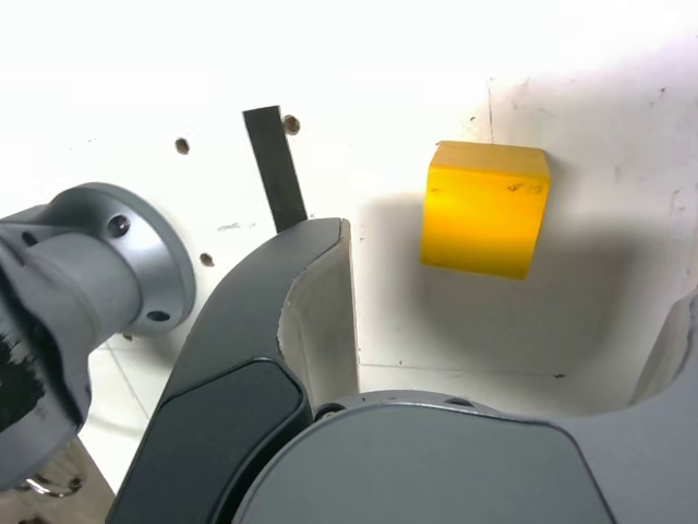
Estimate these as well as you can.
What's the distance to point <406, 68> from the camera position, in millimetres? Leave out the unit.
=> 172
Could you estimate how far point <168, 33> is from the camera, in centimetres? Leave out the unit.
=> 19.5
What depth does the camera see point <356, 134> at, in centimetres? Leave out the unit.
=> 19.1
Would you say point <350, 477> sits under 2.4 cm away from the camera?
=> Nope.
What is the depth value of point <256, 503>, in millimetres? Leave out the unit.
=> 53
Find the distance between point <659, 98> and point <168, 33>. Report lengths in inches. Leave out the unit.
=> 8.1
